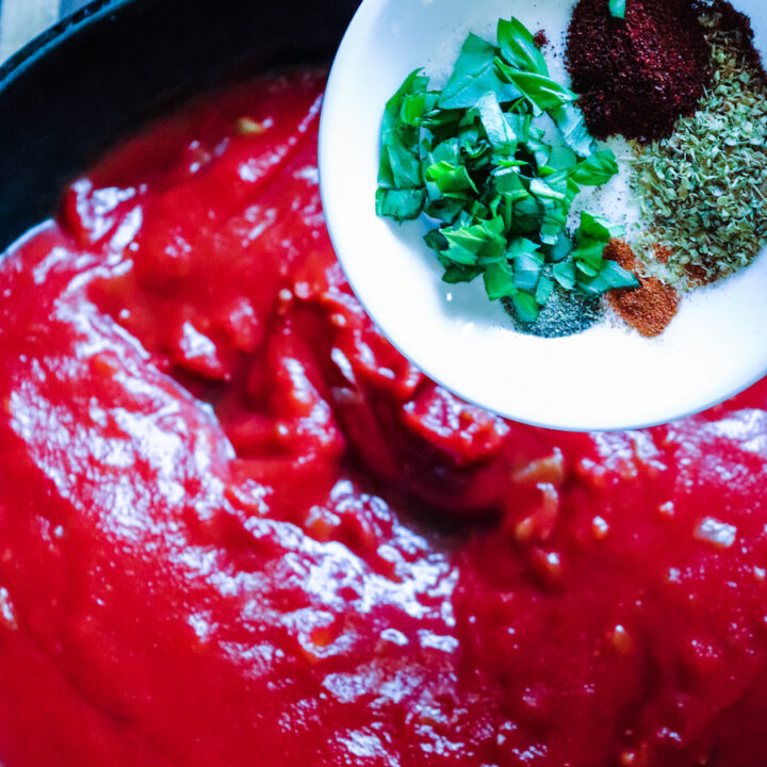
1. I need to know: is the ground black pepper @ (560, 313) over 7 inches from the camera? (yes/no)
Yes
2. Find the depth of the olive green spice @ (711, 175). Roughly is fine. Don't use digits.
Twelve inches
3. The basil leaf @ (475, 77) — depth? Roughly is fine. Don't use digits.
Twelve inches
